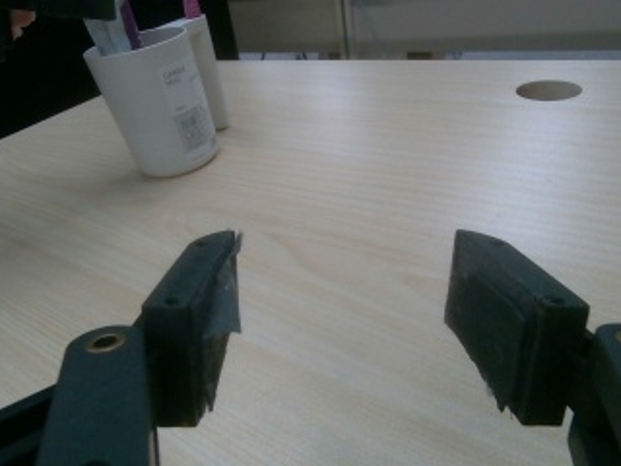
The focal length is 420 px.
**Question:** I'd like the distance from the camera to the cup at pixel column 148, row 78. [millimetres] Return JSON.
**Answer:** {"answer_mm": 292}

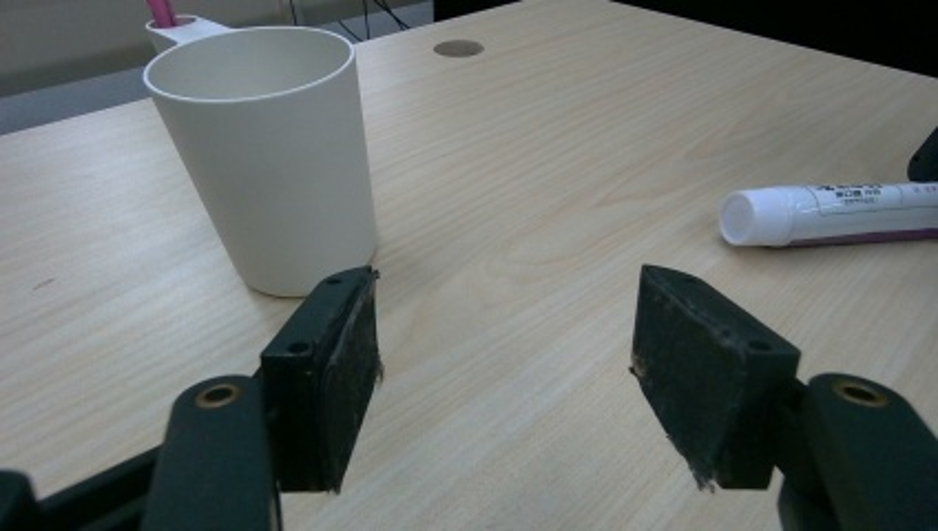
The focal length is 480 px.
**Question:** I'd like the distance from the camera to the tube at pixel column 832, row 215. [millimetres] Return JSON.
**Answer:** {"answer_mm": 223}

